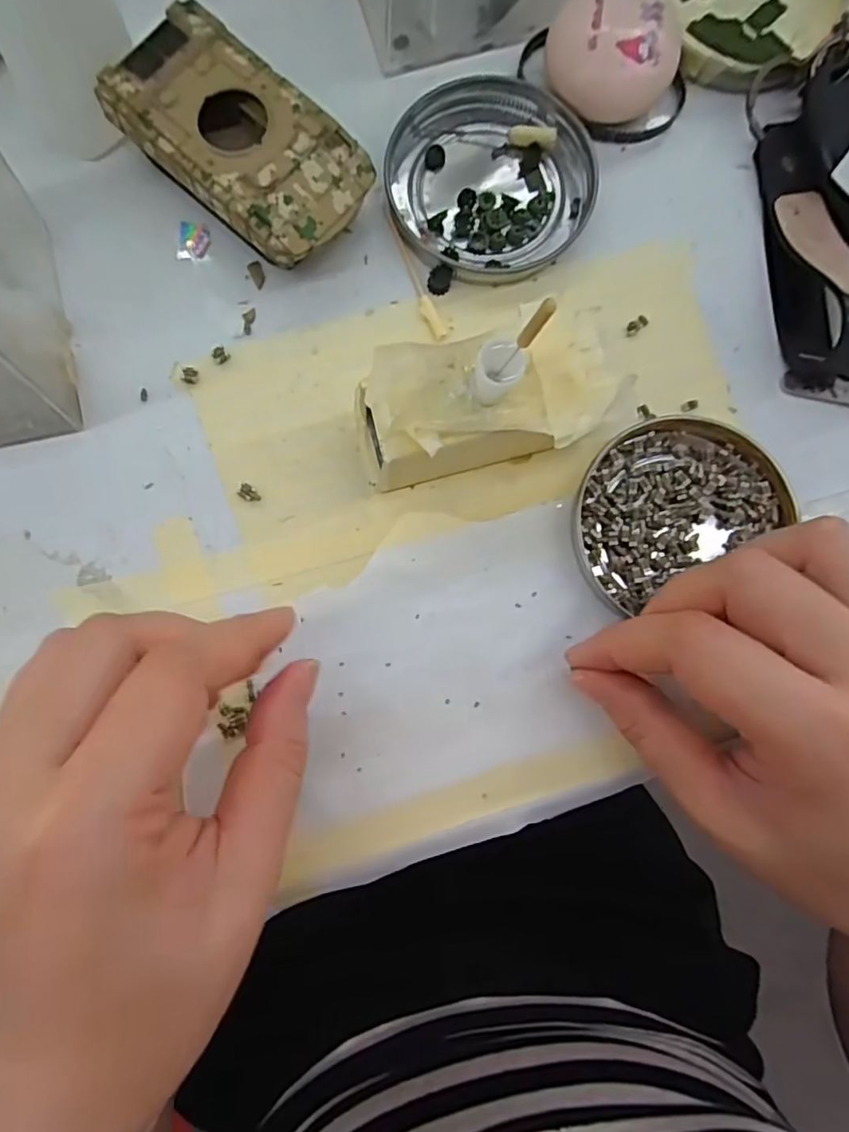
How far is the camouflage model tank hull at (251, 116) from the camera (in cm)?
21.5
